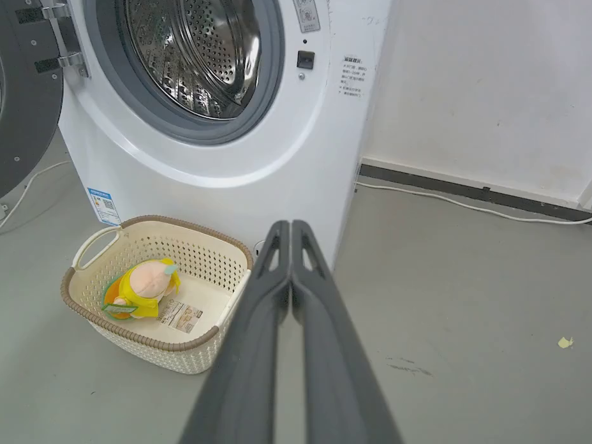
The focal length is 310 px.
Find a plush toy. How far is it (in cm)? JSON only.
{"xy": [149, 280], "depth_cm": 55.2}
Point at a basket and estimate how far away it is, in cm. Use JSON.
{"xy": [155, 237], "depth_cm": 67.6}
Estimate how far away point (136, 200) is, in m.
0.700
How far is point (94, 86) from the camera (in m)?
0.571
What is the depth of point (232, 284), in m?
0.669
